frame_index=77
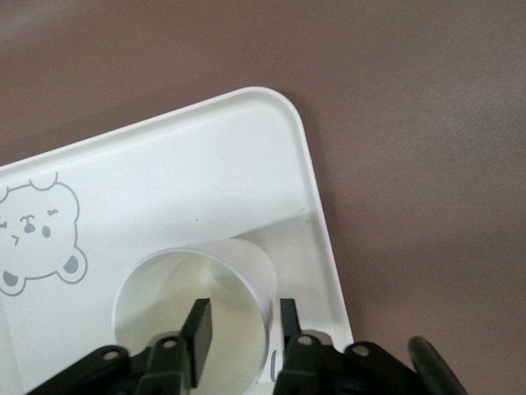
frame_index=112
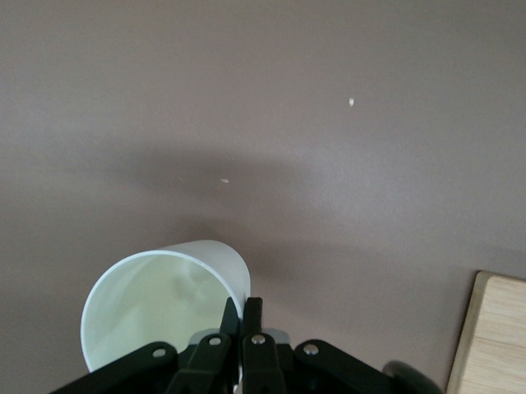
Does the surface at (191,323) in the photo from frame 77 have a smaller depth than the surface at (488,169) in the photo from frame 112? Yes.
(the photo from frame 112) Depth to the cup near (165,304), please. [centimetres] 19.6 cm.
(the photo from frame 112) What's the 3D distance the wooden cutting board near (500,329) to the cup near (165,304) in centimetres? 26.4 cm.
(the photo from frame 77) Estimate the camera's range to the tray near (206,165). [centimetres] 22.5 cm.
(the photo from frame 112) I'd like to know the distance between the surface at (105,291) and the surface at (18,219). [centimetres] 21.0 cm.
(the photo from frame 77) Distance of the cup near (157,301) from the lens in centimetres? 17.5 cm.
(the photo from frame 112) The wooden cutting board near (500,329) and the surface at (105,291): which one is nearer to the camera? The surface at (105,291).
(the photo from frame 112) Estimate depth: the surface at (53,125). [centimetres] 28.2 cm.
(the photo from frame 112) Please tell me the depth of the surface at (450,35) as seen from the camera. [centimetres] 25.9 cm.
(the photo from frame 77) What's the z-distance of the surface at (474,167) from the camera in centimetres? 19.3 cm.
